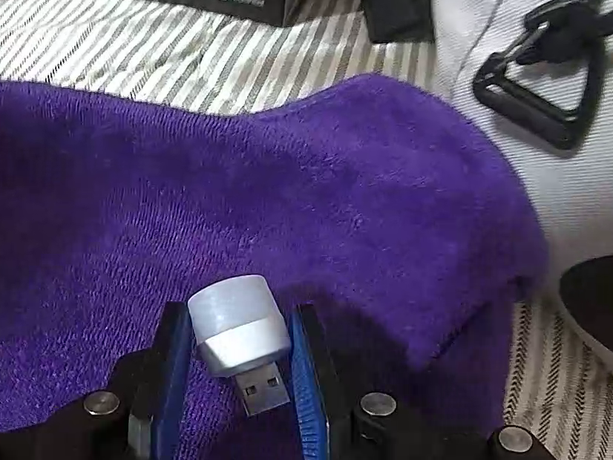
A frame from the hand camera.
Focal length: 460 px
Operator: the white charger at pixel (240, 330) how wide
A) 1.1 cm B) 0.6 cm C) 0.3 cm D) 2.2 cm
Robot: D
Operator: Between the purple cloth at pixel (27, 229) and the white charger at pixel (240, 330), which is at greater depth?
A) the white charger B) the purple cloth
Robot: B
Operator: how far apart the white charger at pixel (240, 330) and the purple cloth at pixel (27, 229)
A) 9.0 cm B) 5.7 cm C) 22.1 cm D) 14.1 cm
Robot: A
